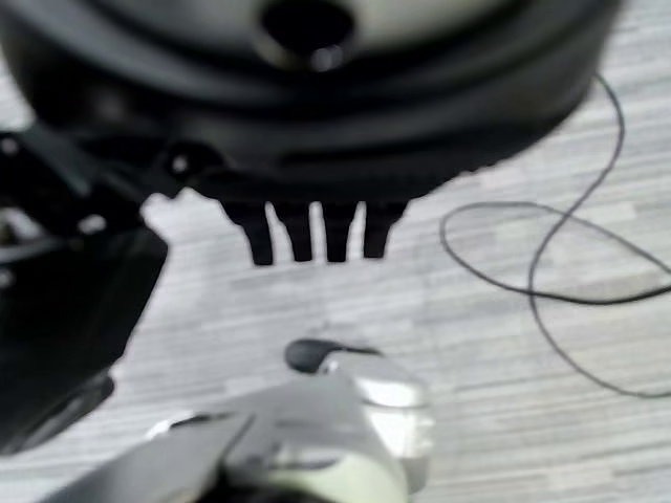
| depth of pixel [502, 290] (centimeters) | 56.5 |
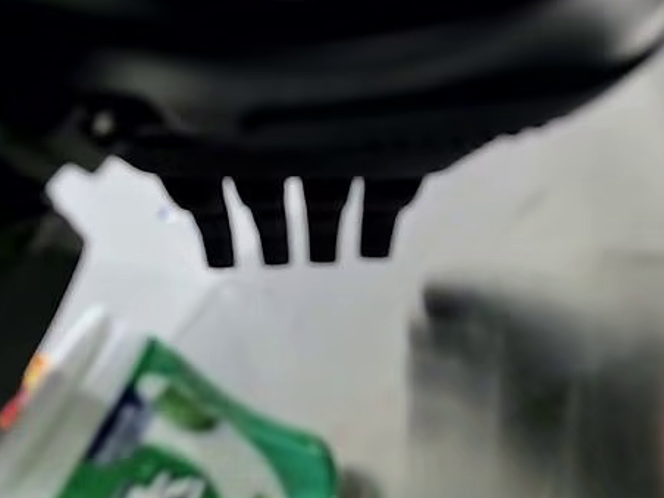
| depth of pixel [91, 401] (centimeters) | 10.1 |
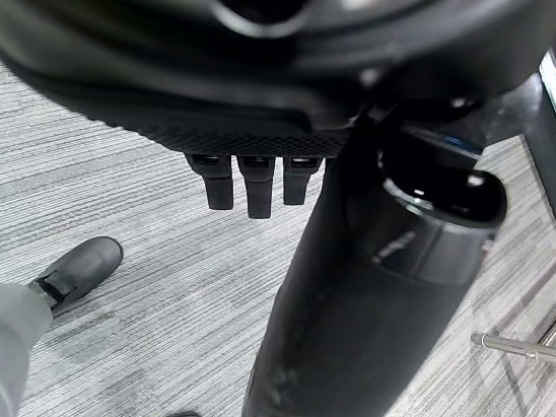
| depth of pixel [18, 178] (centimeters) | 49.0 |
